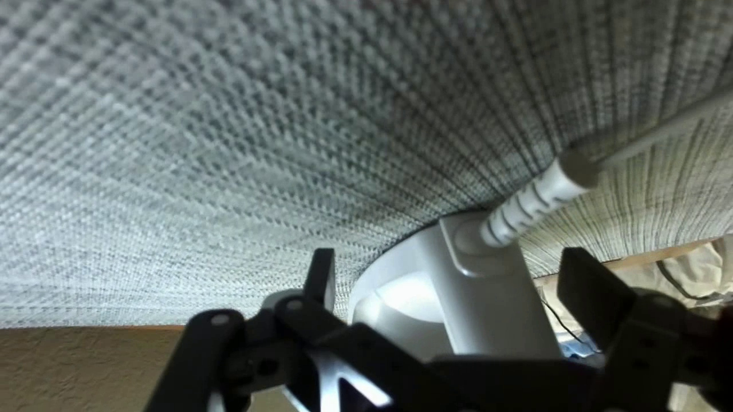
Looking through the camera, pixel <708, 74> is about 96 mm away.
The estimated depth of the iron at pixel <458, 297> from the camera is 151 mm.
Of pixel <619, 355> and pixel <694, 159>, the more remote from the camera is pixel <694, 159>.
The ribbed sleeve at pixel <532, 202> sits 129 mm from the camera.
